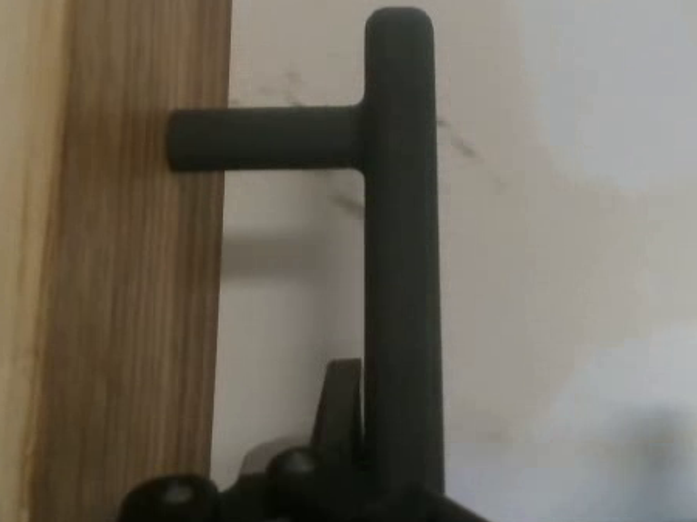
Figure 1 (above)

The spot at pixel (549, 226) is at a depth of 0.250 metres.
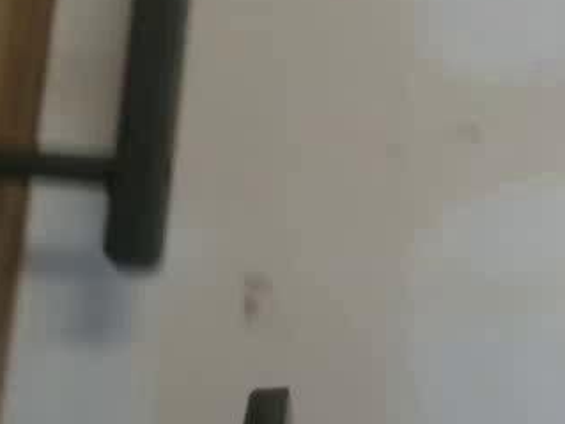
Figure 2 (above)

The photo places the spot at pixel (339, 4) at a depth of 0.377 metres.
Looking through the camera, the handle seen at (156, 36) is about 0.294 metres away.
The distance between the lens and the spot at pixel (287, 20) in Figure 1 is 0.271 metres.
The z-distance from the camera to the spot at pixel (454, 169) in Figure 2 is 0.357 metres.
